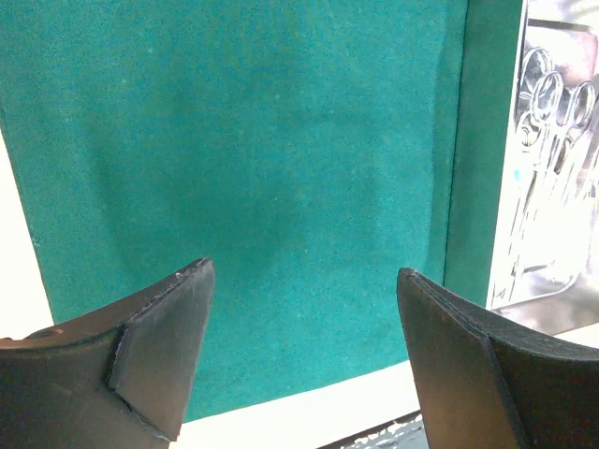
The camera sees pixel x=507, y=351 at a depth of 6.7 cm.
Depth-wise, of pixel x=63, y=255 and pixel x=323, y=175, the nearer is pixel x=63, y=255.
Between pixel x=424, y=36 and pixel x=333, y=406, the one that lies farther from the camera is pixel x=333, y=406.
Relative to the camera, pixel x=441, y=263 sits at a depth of 24.3 cm.
